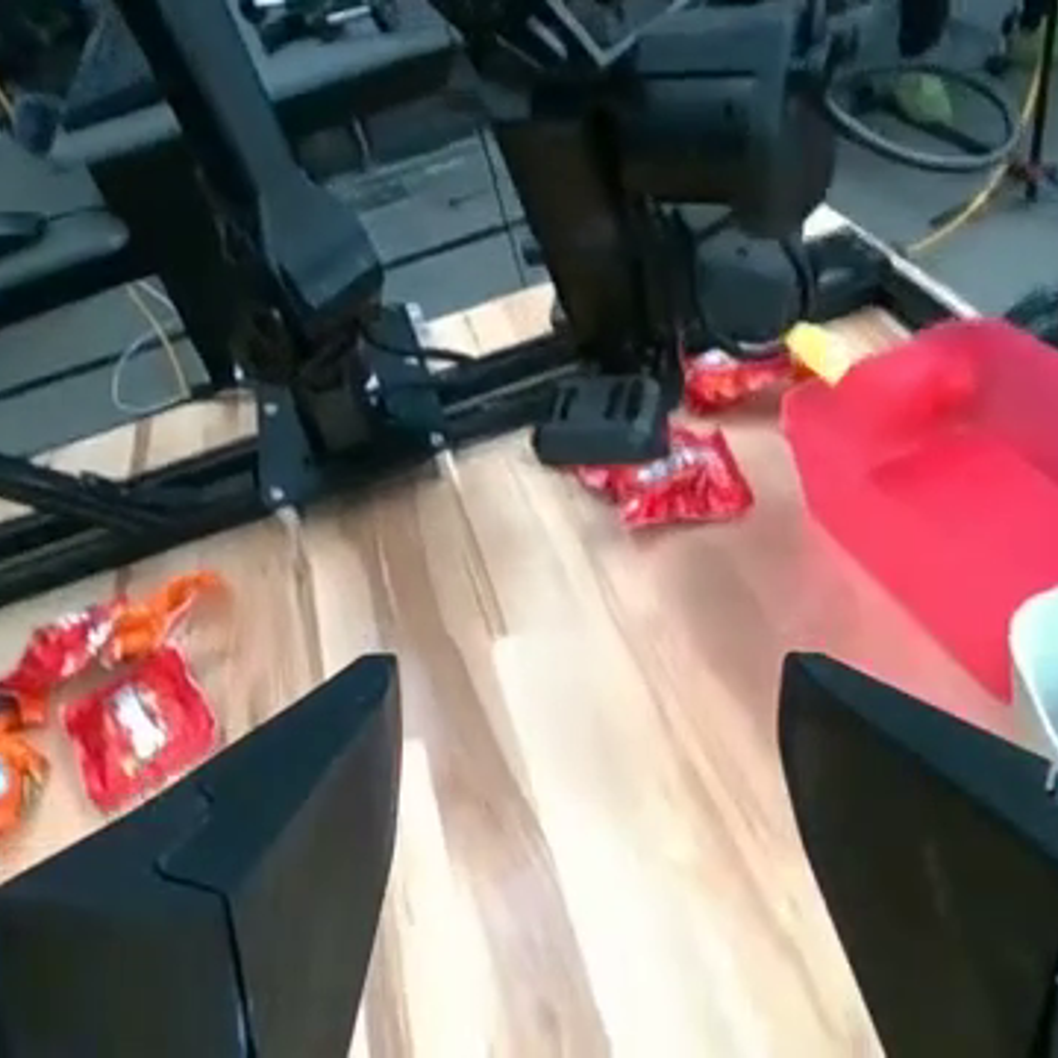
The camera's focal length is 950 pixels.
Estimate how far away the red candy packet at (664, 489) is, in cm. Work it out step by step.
Physical size ≈ 7.2 cm
Endpoints: (621, 510), (733, 457)
Size in pixels = √((733 - 621)² + (510 - 457)²) = 124 px
Distance from the camera = focal length · physical size / size in pixels = 950 · 7.2 / 124 = 55.2 cm
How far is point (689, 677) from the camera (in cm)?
44.9
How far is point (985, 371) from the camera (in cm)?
50.2
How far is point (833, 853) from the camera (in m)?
0.091
